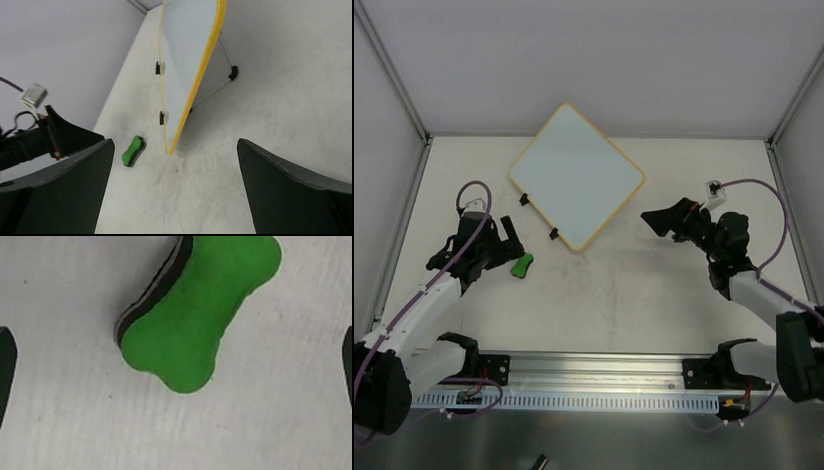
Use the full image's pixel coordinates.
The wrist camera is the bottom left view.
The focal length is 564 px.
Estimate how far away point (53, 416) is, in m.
0.223
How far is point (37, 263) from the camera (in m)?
0.211
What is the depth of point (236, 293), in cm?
21.7
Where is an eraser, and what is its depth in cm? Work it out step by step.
Pixel: (202, 299)
Opposite edges: (158, 272), (233, 318)
Apparent size = √((233 - 158)² + (318 - 272)²) = 88 px
Actual size ≈ 3.5 cm
Depth = focal length · actual size / apparent size = 564 · 3.5 / 88 = 22.4 cm
